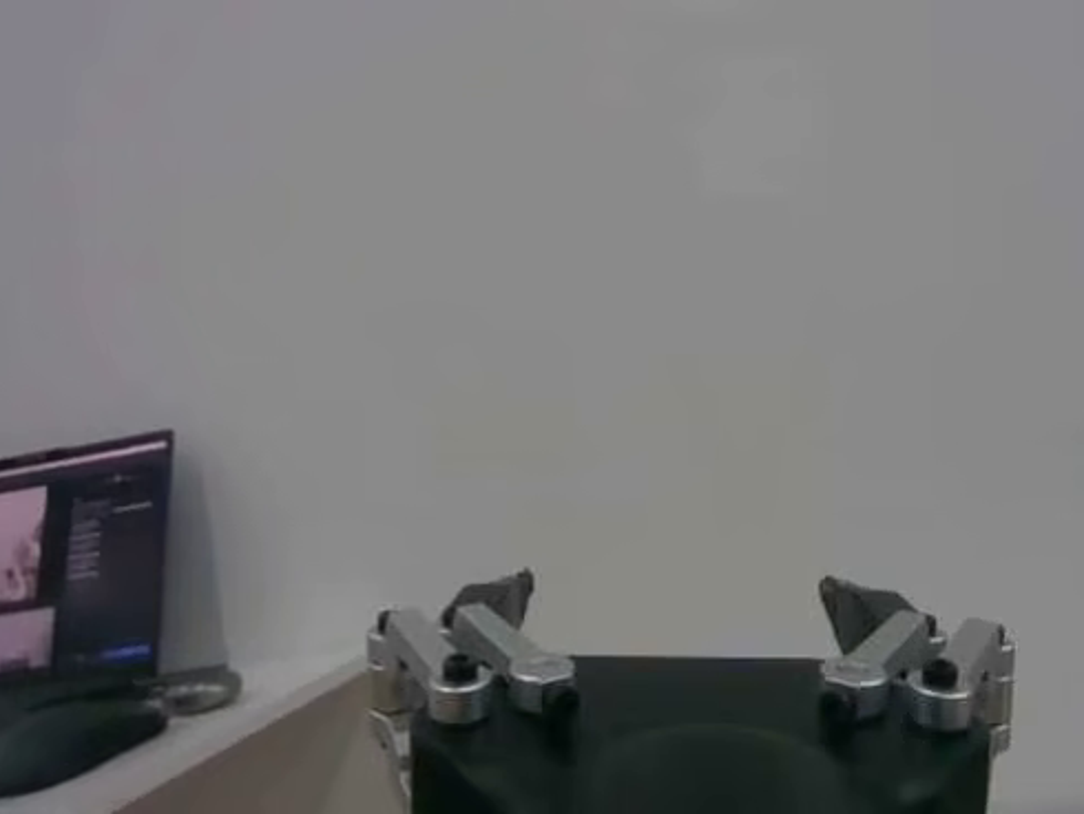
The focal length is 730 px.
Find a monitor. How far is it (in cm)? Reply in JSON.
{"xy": [49, 554], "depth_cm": 75.6}
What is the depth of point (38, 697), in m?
0.72
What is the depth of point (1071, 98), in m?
0.60
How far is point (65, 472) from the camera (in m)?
0.77
